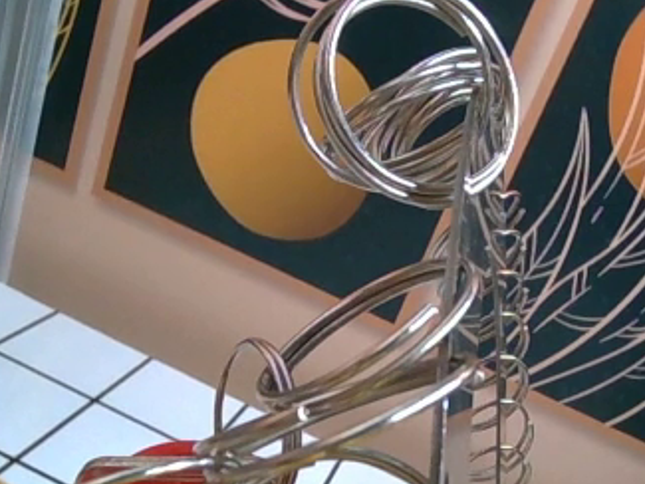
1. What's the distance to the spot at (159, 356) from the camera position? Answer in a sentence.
I'd estimate 808 millimetres.
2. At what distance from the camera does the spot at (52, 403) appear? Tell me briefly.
Depth: 638 millimetres.
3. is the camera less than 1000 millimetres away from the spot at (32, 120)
yes
